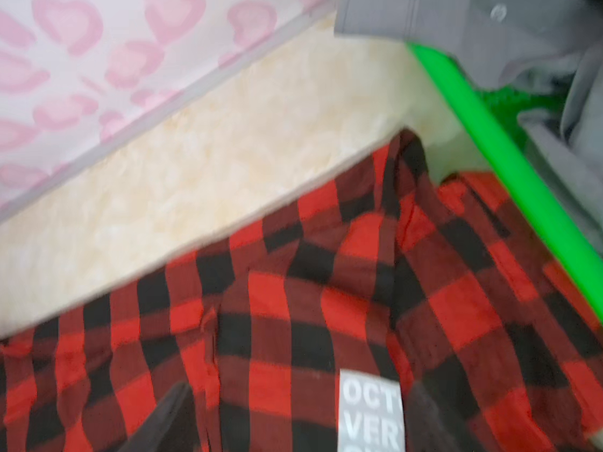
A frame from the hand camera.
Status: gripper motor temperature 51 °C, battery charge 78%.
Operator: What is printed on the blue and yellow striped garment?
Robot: The garment with printing on it is not blue and yellow striped; it is red and black checked.
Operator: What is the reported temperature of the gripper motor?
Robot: The reported gripper motor temperature is 51 °C.
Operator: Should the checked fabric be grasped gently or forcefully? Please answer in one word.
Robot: Gently
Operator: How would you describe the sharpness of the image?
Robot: Somewhat soft and slightly blurred
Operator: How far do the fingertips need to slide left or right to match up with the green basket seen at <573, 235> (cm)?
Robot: right by 14.3 cm
